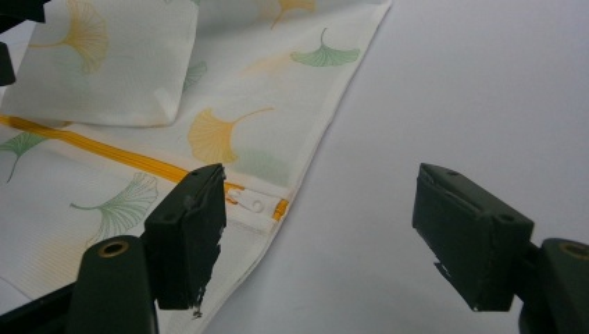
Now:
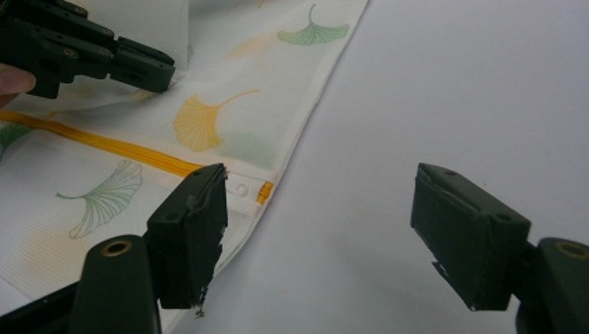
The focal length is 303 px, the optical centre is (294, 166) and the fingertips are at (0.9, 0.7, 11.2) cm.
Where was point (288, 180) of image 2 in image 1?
[303, 198]
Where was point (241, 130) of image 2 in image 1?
[255, 146]
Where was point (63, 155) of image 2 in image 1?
[77, 165]
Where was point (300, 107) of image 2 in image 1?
[314, 127]
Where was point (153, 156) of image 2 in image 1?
[168, 169]
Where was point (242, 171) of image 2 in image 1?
[257, 188]
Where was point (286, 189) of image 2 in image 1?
[301, 208]
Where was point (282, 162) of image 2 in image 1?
[297, 179]
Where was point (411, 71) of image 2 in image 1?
[421, 94]
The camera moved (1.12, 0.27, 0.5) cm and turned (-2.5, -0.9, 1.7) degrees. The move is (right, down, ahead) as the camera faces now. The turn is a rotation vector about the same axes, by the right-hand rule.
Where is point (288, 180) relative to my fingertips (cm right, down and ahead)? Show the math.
Match in image 1: (303, 198)
Lens distortion: small
Without the rotation = (303, 198) rotated by (2.5, 0.9, -1.7) degrees = (308, 184)
Disparity in x = 308 - 288 = 20 px
Pixels from centre = 308 - 294 = 14 px
Depth = (focal length * move right - pixels from centre * move ahead) / disparity = (303 * 1.12 - 14 * 0.5) / 20 = (339.36 - 7) / 20 = 332.36 / 20 = 16.6 cm
Right of the camera = (x - centre x) * depth / focal length = (288 - 294) * 16.6 / 303 = -0.3 cm
Down from the camera = (y - centre y) * depth / focal length = (180 - 166) * 16.6 / 303 = 0.8 cm
From the fingertips = (right, down, depth) - fingertips = (-0.3, 0.8, 16.6) - (0.9, 0.7, 11.2) = (-1.2, 0.1, 5.4) cm
Is that point where the fingertips would close? no
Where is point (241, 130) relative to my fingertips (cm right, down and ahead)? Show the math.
Match in image 1: (255, 146)
Lens distortion: small
Without the rotation = (255, 146) rotated by (2.5, 0.9, -1.7) degrees = (259, 134)
Disparity in x = 259 - 241 = 18 px
Pixels from centre = 259 - 294 = -35 px
Depth = (focal length * move right - pixels from centre * move ahead) / disparity = (303 * 1.12 - (-35) * 0.5) / 18 = (339.36 - (-17.5)) / 18 = 356.86 / 18 = 19.8 cm
Right of the camera = (x - centre x) * depth / focal length = (241 - 294) * 19.8 / 303 = -3.5 cm
Down from the camera = (y - centre y) * depth / focal length = (130 - 166) * 19.8 / 303 = -2.4 cm
From the fingertips = (right, down, depth) - fingertips = (-3.5, -2.4, 19.8) - (0.9, 0.7, 11.2) = (-4.4, -3.1, 8.6) cm
Is that point where the fingertips would close? no
